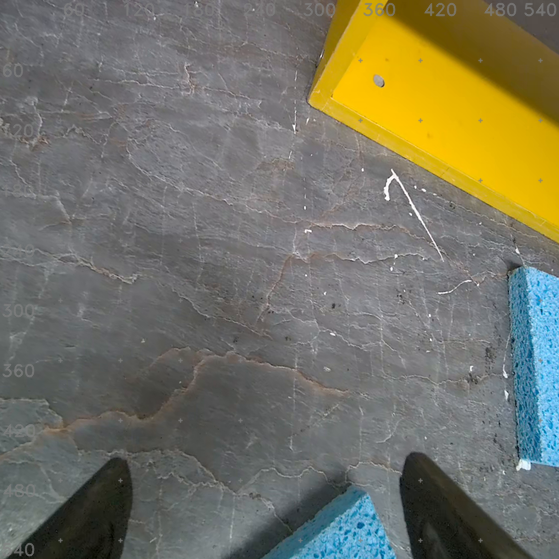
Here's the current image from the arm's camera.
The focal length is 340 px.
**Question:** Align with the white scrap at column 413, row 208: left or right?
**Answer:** Right

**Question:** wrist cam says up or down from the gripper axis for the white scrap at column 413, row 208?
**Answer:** Up

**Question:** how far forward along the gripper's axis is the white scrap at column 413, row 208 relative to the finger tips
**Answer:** ~17.3 cm

